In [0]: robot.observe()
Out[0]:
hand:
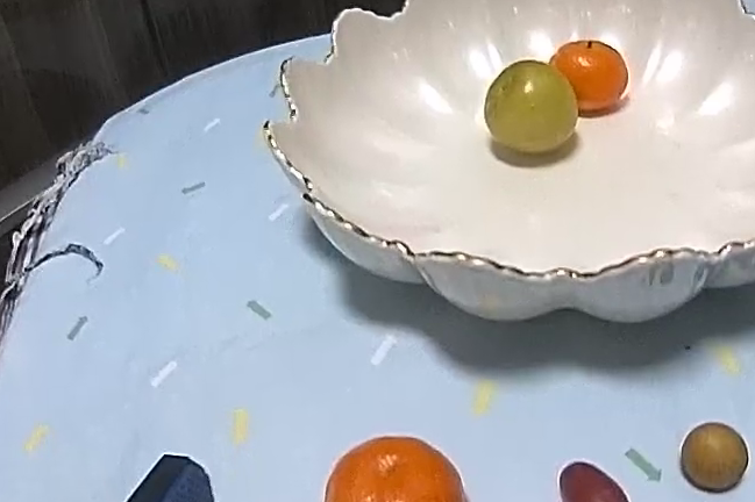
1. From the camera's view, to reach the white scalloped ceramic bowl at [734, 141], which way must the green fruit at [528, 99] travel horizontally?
right
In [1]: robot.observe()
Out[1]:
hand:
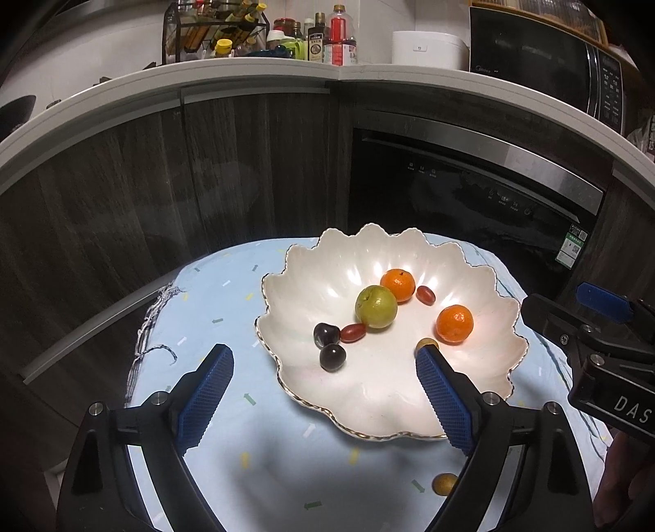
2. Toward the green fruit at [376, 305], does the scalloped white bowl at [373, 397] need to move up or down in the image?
up
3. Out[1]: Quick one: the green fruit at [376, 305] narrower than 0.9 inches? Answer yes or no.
no
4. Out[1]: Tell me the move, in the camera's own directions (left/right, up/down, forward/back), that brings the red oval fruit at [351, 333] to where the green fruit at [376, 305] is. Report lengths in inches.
right: 1.0 inches / up: 1.2 inches / back: 0.2 inches
